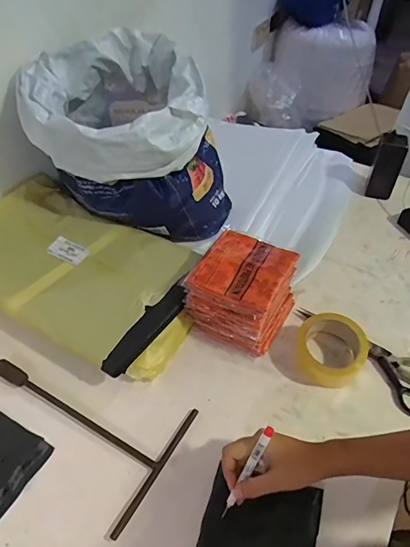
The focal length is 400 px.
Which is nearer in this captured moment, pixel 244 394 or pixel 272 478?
pixel 272 478

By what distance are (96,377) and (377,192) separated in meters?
0.727

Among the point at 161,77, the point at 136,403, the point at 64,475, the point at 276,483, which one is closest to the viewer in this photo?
the point at 276,483

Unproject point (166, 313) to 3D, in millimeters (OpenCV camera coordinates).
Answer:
(-59, 62, 621)

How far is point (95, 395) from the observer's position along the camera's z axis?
59.3 centimetres

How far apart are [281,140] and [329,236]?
0.372 meters

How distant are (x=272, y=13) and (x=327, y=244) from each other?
1.066 meters

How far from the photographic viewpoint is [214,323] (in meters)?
0.626

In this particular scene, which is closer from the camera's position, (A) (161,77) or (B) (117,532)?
(B) (117,532)

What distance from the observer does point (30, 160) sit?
850mm

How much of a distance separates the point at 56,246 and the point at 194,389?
0.351 meters

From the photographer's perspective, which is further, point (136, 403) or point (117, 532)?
point (136, 403)

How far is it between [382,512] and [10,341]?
1.946 ft

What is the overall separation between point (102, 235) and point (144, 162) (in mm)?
177

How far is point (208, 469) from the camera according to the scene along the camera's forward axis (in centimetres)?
51.7

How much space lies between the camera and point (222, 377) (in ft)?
2.001

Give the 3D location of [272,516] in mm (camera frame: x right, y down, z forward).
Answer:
(81, 293, 473)

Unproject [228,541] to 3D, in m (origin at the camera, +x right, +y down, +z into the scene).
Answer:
(0.027, 0.311, 0.454)

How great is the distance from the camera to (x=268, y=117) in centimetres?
149.8

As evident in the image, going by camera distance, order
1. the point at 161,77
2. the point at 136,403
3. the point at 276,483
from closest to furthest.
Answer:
the point at 276,483, the point at 136,403, the point at 161,77

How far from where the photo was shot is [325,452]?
0.450 meters

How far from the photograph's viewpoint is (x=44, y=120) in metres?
0.607

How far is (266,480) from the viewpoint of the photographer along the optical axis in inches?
16.95
